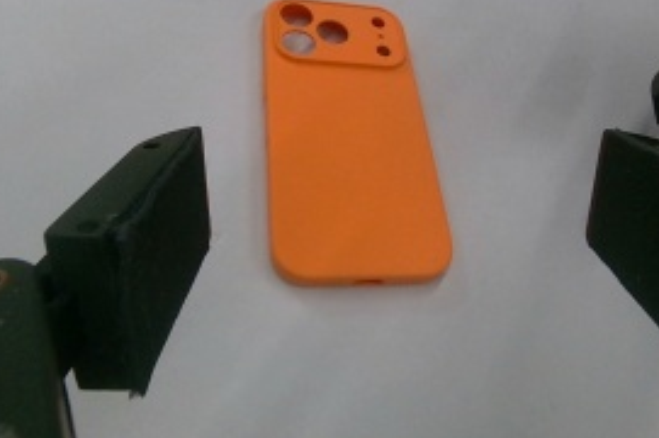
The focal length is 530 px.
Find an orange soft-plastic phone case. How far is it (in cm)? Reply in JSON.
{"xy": [358, 208], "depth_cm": 21.9}
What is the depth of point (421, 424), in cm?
19.0
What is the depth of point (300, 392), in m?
0.186
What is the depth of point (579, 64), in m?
0.318
